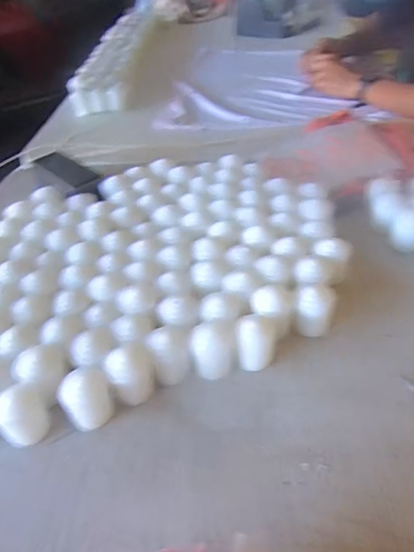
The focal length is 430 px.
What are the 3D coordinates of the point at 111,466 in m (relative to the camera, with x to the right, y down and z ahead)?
(-0.074, 0.148, 0.337)

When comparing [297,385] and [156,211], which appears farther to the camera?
[156,211]

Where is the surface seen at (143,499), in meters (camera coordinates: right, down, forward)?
(-0.046, 0.163, 0.318)

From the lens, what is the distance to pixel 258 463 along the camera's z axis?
0.34 metres

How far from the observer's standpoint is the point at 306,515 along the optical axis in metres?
0.30

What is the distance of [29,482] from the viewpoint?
0.33 meters

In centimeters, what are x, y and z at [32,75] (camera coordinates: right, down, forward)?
(-74.0, -85.0, 184.4)

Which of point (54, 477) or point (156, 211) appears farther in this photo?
point (156, 211)

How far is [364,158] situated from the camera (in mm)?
613

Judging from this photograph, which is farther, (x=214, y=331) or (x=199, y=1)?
(x=199, y=1)

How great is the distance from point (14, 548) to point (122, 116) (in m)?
0.82

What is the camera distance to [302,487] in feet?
1.04

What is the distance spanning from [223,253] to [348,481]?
9.55 inches

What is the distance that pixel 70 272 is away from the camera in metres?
0.45

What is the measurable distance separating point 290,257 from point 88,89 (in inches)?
25.53

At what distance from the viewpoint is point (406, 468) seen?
31.7cm

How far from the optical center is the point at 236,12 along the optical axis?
1393 mm

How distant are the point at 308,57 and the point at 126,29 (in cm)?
60.5

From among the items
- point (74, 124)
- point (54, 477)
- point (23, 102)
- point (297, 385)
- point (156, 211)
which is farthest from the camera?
point (23, 102)

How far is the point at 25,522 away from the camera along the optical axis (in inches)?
12.26

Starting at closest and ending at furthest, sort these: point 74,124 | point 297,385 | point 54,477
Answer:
1. point 54,477
2. point 297,385
3. point 74,124

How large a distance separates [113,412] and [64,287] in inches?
5.49

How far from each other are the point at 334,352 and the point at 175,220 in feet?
0.78
